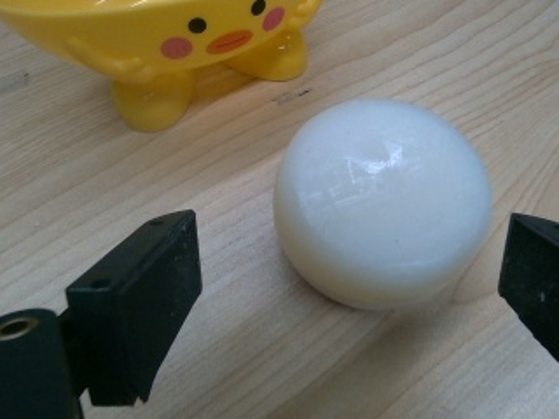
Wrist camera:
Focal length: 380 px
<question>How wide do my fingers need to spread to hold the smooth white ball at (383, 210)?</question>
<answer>about 6.2 cm</answer>
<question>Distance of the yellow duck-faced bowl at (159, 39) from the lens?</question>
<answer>about 11.6 cm</answer>
